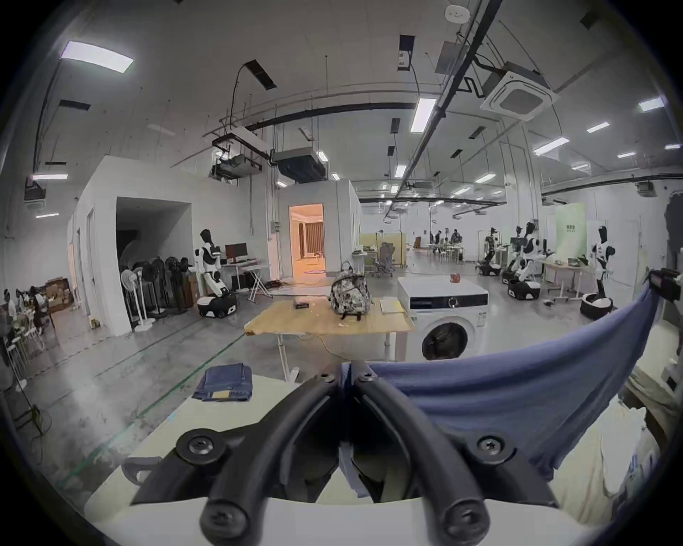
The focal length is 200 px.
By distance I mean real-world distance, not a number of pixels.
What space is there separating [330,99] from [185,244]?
491.5 cm

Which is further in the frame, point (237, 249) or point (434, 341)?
point (237, 249)

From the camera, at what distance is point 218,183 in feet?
14.97

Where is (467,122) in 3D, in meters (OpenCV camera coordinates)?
(4.246, -5.083, 4.689)

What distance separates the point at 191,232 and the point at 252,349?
132.71 inches

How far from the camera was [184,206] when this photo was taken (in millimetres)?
3675

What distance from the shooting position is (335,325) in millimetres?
1131

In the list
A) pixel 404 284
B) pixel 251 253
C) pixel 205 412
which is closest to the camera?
pixel 205 412

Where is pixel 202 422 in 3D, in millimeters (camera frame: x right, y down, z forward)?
(-523, 561, 507)

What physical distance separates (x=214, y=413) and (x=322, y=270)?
21.024 feet

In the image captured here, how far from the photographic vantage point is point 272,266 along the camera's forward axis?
5.93 metres

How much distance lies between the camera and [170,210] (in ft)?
12.01

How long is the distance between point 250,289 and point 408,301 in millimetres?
4733

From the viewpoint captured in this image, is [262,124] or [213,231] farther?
[213,231]

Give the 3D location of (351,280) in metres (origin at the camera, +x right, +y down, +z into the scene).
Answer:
(0.063, 0.046, 1.252)

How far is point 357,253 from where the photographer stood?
6.15 metres

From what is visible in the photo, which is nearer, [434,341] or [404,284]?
[434,341]

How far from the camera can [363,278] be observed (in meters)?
1.25

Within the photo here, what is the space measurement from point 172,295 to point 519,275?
24.680ft

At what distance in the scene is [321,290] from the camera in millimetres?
4745

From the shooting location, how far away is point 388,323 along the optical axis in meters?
1.11

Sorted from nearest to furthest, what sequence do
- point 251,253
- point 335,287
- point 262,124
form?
point 335,287
point 262,124
point 251,253

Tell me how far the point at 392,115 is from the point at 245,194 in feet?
17.09
